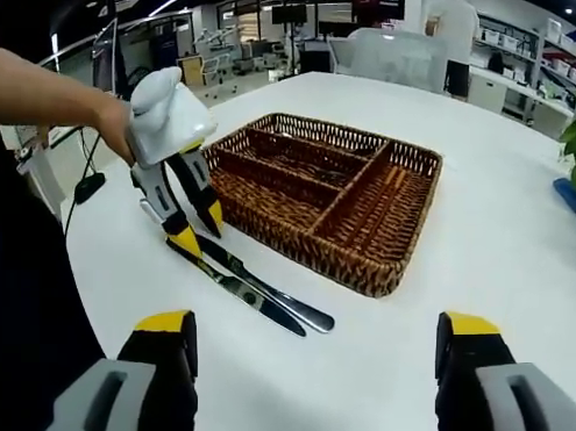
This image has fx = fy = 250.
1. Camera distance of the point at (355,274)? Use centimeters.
22.5 centimeters
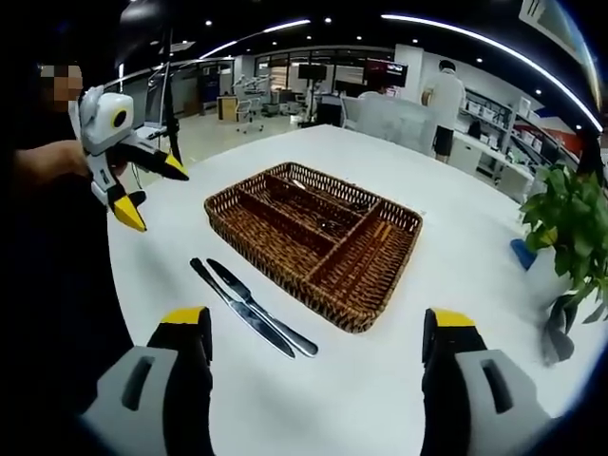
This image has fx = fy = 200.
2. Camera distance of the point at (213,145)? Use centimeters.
291.6 centimeters
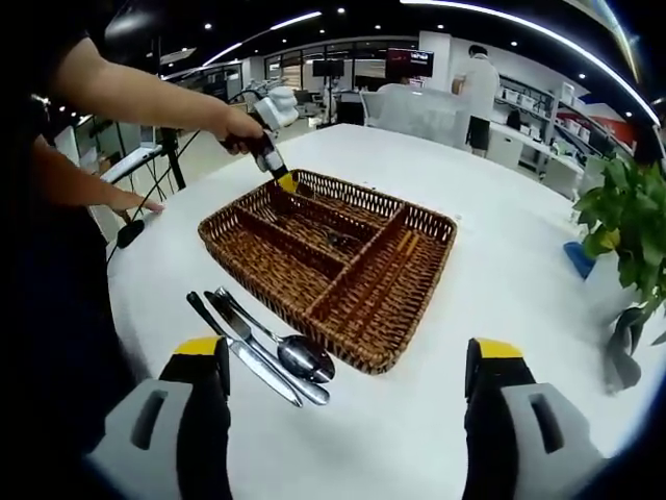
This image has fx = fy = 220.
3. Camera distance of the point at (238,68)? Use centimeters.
422.0 centimeters
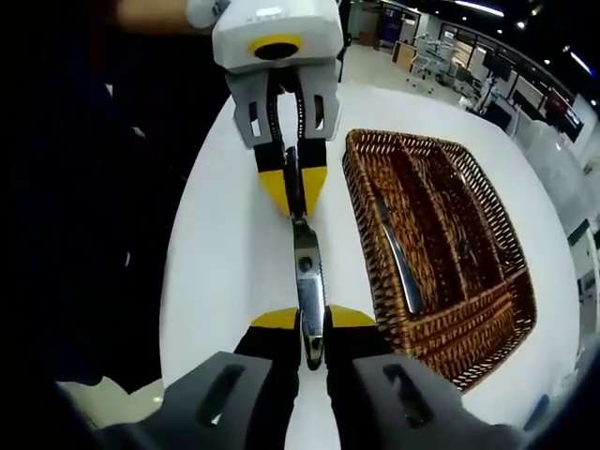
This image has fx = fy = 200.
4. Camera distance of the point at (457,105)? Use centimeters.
254.4 centimeters
